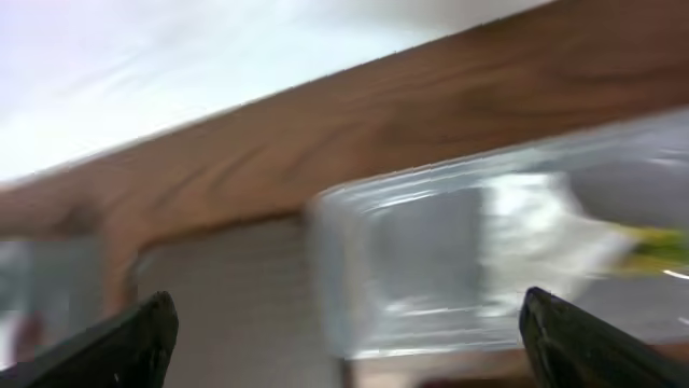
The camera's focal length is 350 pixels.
closer: the spot at column 605, row 99 or the spot at column 248, row 82	the spot at column 605, row 99
the tub near column 432, row 268 z-depth	0.348 m
depth of the spot at column 26, row 93	0.355 m
depth reading for the spot at column 584, row 121	0.324 m
d(the tub near column 432, row 268, the spot at column 584, row 121)	0.199 m
the spot at column 100, row 81 distance from viewpoint	0.351 m
depth reading for the spot at column 559, row 122	0.331 m
the spot at column 373, row 107 depth from viewpoint	0.394 m
